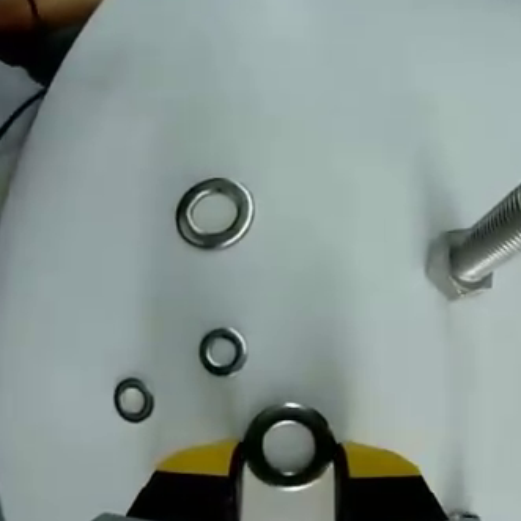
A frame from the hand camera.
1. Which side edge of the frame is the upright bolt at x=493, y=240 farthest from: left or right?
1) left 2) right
1) left
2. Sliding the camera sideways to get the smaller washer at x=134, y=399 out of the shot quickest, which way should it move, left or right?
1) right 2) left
1) right
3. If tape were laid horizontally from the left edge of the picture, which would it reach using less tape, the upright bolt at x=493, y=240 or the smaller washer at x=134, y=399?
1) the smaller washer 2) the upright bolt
1) the smaller washer
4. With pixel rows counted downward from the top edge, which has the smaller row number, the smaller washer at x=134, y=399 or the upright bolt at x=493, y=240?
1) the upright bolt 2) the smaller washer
1) the upright bolt
